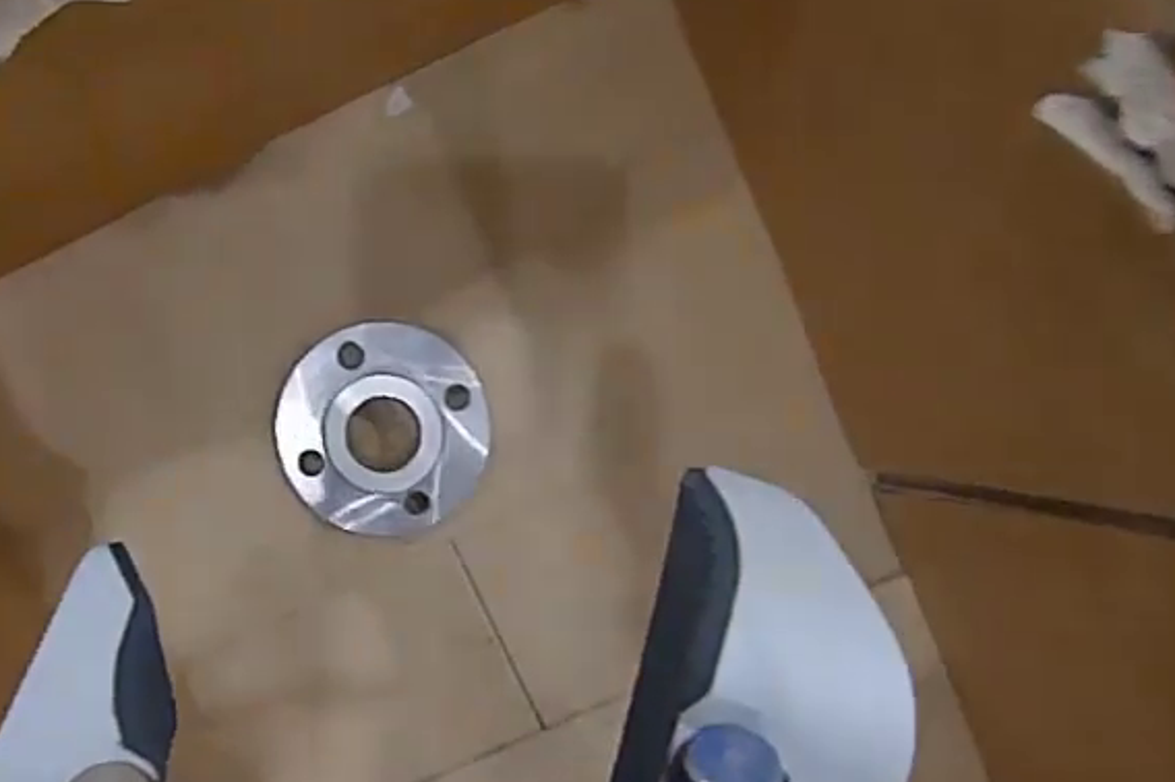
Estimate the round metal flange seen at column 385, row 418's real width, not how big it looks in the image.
approx. 5.7cm
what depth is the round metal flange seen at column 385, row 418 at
approx. 27.1cm
